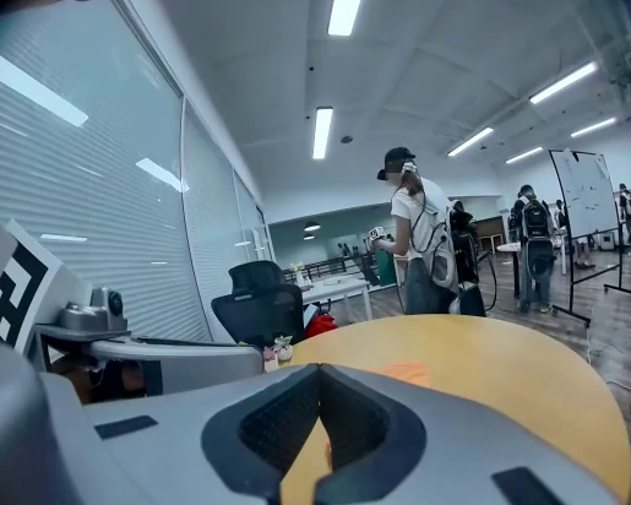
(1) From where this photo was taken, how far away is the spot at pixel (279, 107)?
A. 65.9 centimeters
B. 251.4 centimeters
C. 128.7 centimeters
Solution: B
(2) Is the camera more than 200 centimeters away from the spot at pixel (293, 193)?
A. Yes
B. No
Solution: A
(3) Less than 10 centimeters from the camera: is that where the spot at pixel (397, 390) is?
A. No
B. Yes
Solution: B
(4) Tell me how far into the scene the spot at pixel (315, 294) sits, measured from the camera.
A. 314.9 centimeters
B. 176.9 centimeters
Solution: B
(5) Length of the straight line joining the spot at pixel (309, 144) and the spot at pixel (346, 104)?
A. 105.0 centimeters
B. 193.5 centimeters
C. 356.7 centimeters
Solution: A
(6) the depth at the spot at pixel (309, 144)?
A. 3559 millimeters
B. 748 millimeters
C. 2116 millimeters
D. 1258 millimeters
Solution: A
